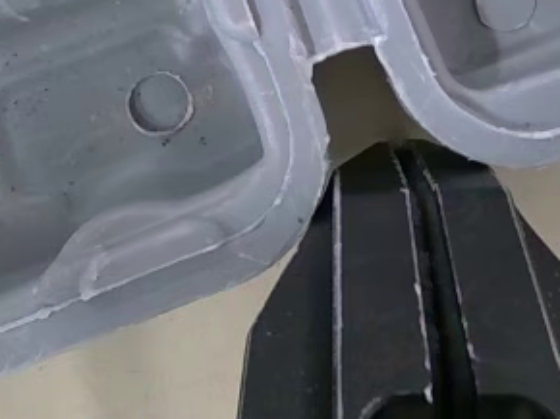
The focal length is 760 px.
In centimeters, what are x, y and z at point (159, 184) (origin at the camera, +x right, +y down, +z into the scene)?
(-1.6, -0.3, 9.9)

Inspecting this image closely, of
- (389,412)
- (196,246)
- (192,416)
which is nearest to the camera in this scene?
(389,412)

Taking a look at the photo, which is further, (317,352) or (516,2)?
(516,2)

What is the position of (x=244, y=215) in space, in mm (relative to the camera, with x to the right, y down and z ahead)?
(-4, 0, 81)

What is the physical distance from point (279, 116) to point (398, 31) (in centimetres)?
1.6

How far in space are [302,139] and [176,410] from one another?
0.157ft

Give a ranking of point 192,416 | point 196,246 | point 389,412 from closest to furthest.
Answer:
point 389,412
point 196,246
point 192,416

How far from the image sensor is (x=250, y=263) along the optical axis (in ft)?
0.264

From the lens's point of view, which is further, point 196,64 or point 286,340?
point 196,64

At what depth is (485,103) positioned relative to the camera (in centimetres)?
8.3

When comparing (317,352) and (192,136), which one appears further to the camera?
(192,136)

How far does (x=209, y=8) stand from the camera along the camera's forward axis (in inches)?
3.19

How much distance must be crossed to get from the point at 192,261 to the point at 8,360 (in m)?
0.022

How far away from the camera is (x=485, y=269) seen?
7.0 centimetres

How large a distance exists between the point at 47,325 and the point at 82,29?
0.039m

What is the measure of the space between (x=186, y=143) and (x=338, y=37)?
1.13 inches

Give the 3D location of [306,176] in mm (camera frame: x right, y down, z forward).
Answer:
(3, -4, 81)

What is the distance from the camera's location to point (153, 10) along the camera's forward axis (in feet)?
0.323

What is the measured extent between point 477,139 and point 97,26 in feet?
0.169

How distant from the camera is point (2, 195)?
101 mm

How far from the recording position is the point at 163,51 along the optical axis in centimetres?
10.0

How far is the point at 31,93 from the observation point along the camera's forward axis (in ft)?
0.328

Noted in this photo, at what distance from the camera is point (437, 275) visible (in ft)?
0.243
